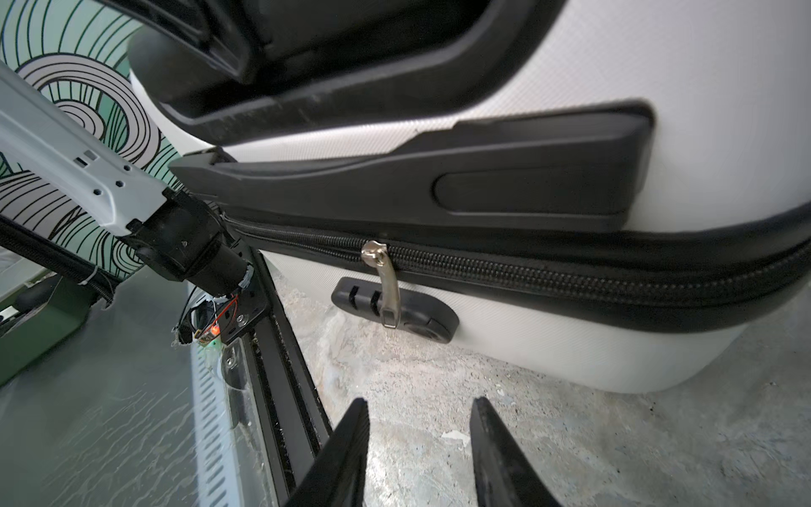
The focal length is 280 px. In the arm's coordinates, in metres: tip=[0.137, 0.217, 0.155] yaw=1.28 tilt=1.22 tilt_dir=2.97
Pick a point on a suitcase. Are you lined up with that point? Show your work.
Suitcase: pixel (545, 166)
Where the gripper would land if lowered straight down: (481, 475)
Gap right in the image ≈ 0.051 m
Gap up in the image ≈ 0.034 m
Image right, in the arm's axes = (cos(yaw), sin(yaw)) = (cos(1.28), sin(1.28)) = (0.287, 0.958)
Image up, in the arm's axes = (-sin(yaw), cos(yaw)) = (-0.958, 0.287)
Move = gap right × image right + gap up × image up = 0.051 × (0.287, 0.958) + 0.034 × (-0.958, 0.287) = (-0.018, 0.059) m
New position = tip + move = (0.137, 0.217) + (-0.018, 0.059) = (0.119, 0.276) m
Length of the move = √((-0.018)² + 0.059²) = 0.062 m
Lined up (within 0.02 m)? 0.062 ≥ 0.02, so no
